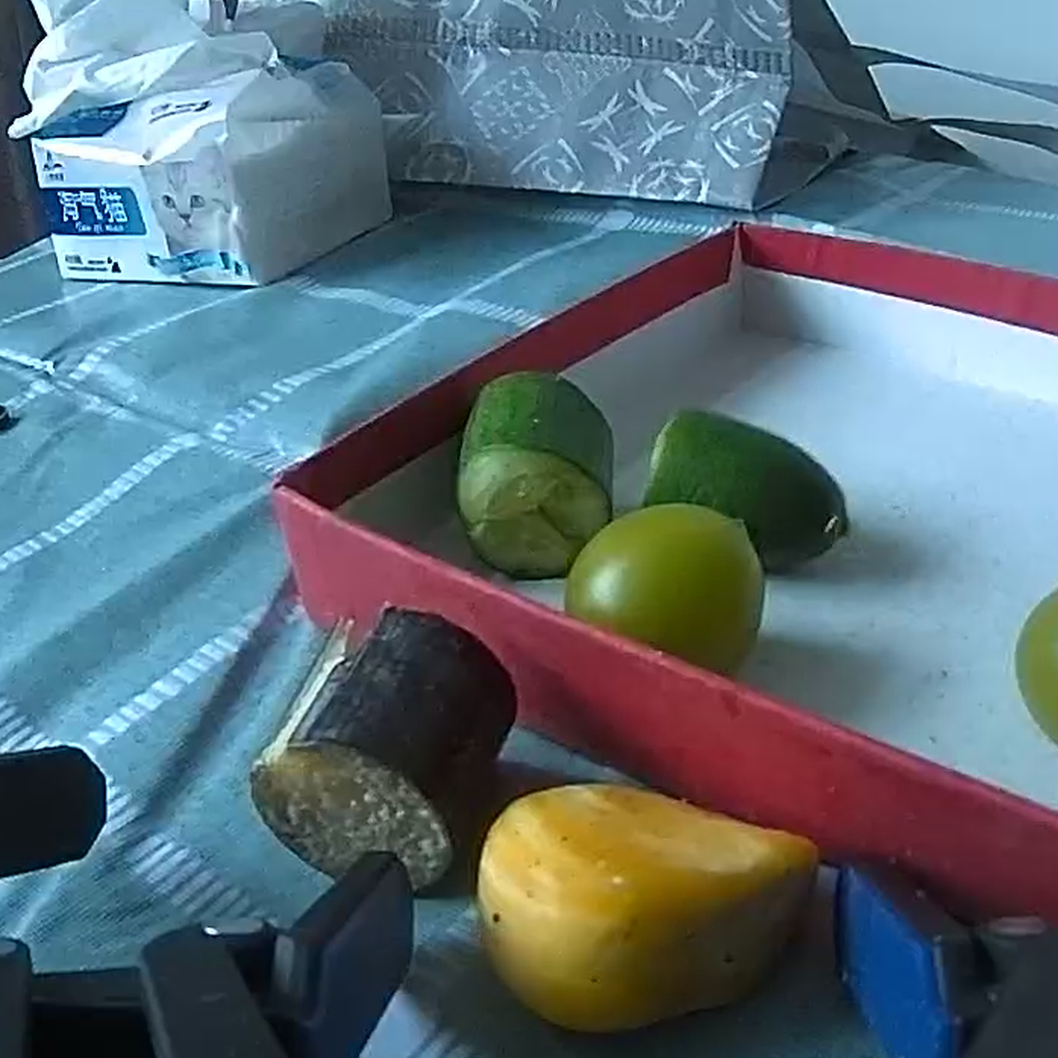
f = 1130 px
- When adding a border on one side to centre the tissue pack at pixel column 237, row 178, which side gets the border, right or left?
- Left.
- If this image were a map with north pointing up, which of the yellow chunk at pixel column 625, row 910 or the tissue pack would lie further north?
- The tissue pack.
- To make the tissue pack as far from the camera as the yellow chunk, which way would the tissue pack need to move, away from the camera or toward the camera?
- Toward the camera.
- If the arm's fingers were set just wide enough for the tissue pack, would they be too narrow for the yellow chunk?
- No.
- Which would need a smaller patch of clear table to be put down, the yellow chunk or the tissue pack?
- The yellow chunk.
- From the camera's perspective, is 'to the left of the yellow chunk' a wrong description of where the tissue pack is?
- No.
